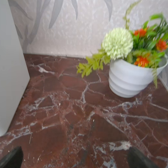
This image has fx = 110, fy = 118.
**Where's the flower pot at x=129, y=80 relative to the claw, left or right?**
Right.

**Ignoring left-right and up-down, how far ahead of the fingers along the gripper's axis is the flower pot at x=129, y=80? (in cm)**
18.5 centimeters.

